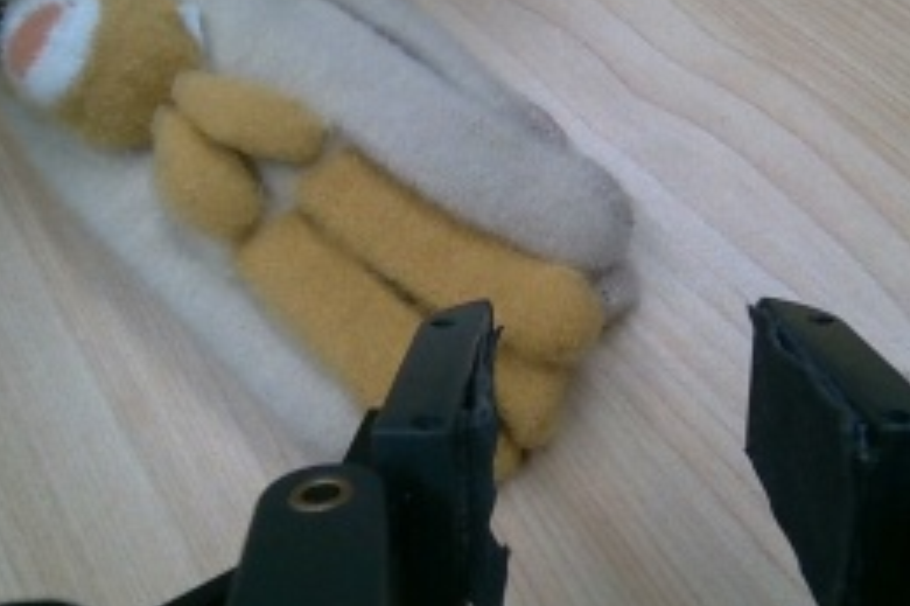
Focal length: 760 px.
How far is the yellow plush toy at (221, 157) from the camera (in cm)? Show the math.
Actual span ≈ 13.1 cm
Opposite edges: (12, 6), (560, 401)
Span in pixels = √((560 - 12)² + (401 - 6)²) = 676 px
Distance = focal length × actual span / span in pixels = 760 × 13.1 / 676 = 14.7 cm
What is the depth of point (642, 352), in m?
0.167
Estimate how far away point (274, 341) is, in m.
0.160
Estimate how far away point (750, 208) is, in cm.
18.0
